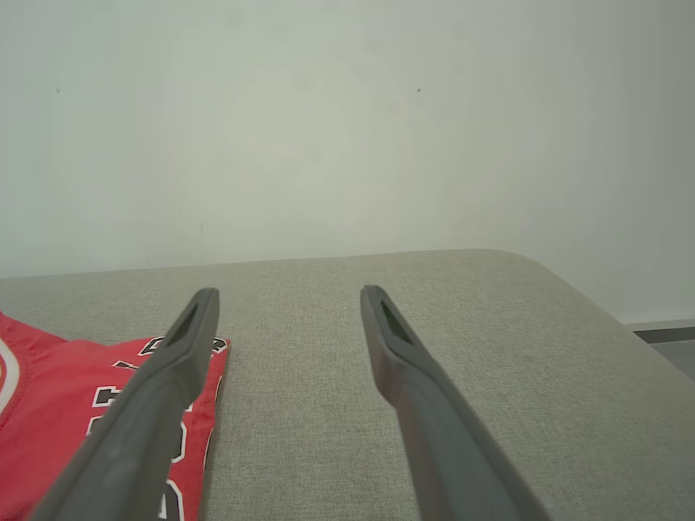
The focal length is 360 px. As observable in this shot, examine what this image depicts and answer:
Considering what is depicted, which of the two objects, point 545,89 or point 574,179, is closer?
point 545,89

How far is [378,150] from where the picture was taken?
612mm

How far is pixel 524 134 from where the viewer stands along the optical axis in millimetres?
630

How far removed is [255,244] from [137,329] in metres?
0.346

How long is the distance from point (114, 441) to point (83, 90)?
0.666 m

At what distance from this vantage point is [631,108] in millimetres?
631

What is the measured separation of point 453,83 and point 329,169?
0.227 m

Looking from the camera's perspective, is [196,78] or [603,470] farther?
[196,78]

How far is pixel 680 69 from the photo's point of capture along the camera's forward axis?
0.615 m

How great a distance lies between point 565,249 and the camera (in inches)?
28.37

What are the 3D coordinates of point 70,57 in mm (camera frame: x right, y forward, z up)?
(-420, 502, 312)

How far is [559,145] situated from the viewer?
643 mm

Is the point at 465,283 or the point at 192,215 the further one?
the point at 192,215

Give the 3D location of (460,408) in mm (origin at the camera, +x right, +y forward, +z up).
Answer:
(22, 70, -29)

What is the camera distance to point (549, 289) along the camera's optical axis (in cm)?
42.5

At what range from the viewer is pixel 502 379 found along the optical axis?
28.2 cm

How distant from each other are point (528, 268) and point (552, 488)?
0.330m
